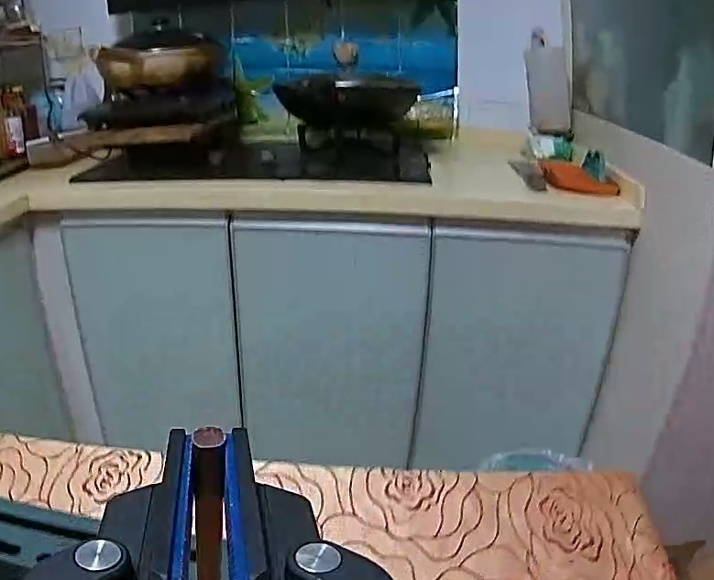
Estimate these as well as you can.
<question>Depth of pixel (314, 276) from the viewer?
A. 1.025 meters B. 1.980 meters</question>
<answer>A</answer>
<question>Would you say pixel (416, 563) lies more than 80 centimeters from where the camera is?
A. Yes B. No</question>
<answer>B</answer>
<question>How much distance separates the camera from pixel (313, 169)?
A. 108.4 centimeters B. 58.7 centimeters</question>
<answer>A</answer>
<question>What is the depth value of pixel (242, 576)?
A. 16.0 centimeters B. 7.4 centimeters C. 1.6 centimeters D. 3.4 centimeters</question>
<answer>B</answer>
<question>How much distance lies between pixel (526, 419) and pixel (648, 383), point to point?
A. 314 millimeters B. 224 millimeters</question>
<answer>A</answer>
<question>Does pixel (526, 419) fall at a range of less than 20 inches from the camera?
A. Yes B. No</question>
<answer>B</answer>
